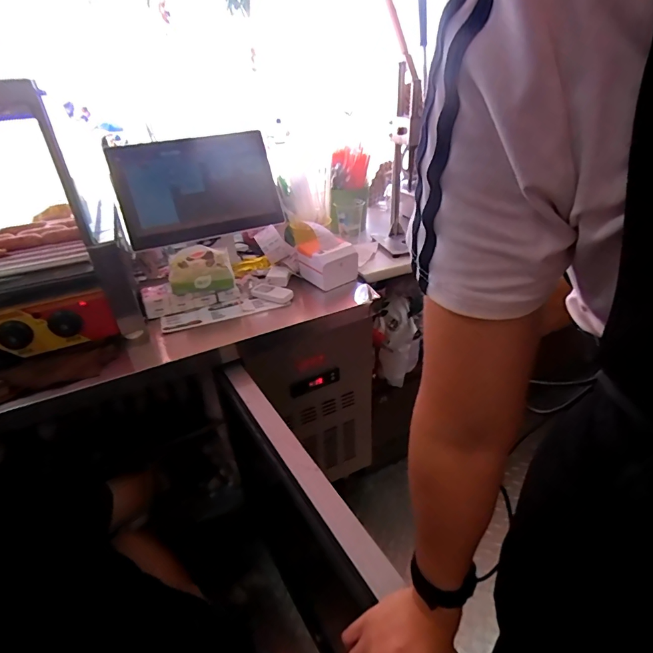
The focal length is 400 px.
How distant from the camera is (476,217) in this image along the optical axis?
0.211 meters

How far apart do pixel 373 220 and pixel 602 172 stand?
1.285 metres

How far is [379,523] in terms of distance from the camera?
1325 millimetres

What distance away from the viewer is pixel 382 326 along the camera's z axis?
1190 mm

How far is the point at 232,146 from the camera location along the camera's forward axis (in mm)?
1010

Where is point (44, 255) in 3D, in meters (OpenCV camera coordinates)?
(-0.576, -0.145, 0.814)

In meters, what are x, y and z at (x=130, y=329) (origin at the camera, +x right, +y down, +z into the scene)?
(-0.477, 0.007, 0.967)

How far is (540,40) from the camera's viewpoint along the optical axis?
6.03 inches

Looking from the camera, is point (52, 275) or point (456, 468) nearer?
point (456, 468)

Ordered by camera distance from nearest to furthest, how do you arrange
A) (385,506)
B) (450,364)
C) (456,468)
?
(450,364) < (456,468) < (385,506)

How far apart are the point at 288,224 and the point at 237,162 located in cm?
20.2

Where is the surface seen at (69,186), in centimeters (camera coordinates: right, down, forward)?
(-50.1, -27.3, 77.6)

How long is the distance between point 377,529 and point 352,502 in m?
0.115

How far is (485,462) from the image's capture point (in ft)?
1.050

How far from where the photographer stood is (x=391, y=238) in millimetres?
1183

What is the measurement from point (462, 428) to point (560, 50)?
9.12 inches

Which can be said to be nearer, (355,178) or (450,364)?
(450,364)

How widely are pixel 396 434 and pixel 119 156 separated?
112.5 cm

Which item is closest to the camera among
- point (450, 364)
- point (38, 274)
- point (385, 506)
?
point (450, 364)

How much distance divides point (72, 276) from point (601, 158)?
86.6cm

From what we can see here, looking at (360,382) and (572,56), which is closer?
(572,56)

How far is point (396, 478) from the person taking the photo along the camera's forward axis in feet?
4.665

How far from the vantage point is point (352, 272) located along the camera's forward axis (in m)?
0.998
